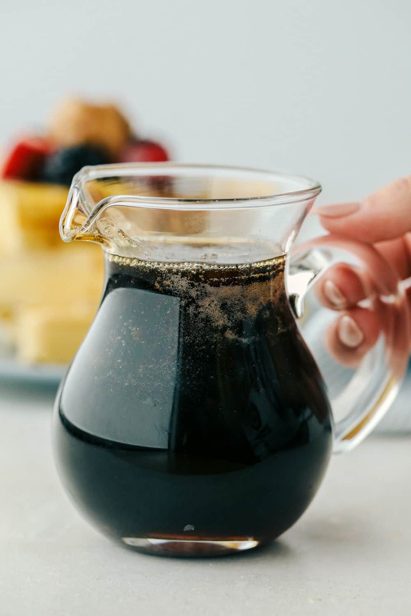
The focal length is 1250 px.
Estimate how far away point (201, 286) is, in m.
0.311
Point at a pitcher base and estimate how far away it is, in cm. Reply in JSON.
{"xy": [188, 545], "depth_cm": 32.0}
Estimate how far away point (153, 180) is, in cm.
36.9
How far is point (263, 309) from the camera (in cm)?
31.9
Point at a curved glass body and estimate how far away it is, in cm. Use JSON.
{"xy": [192, 362], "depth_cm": 30.9}
